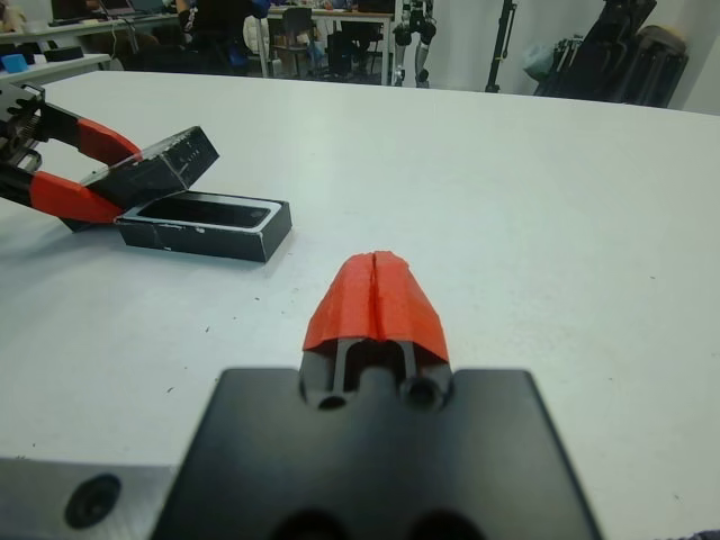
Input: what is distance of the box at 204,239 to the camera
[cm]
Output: 21.8 centimeters
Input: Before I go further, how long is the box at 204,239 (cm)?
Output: 10.7 centimeters
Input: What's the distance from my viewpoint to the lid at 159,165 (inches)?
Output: 8.7 inches
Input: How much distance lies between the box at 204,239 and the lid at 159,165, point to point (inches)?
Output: 2.3 inches
